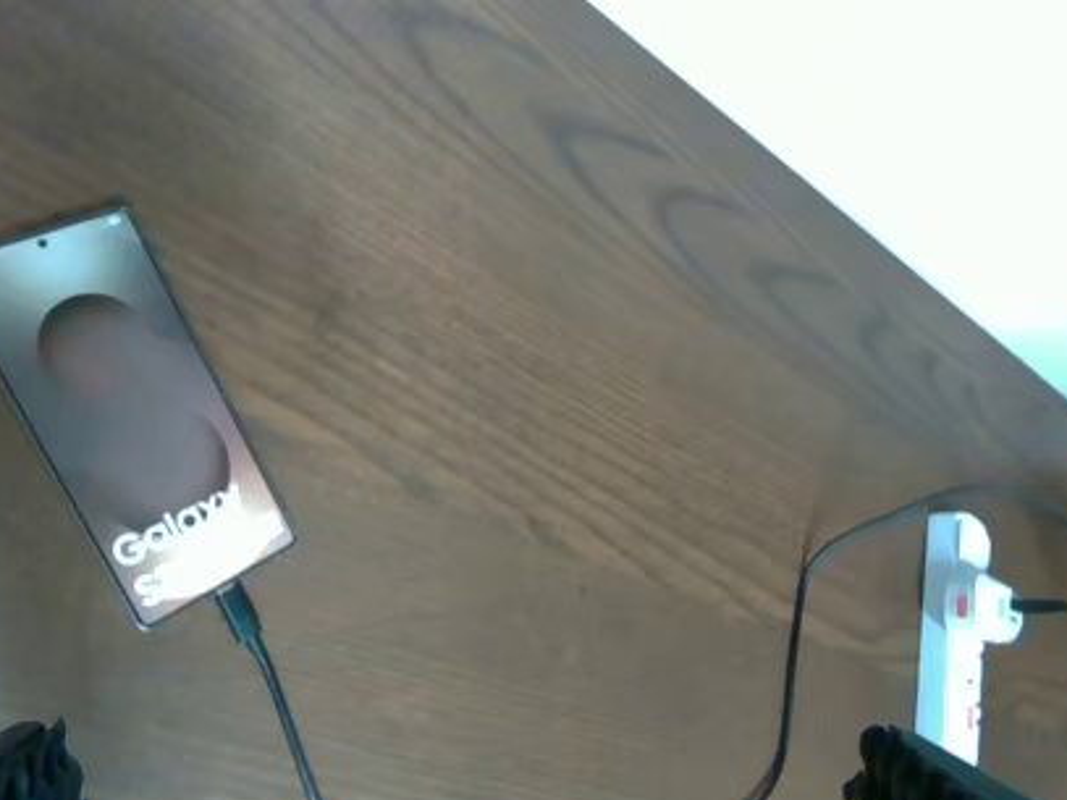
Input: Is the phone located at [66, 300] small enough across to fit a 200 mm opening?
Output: Yes.
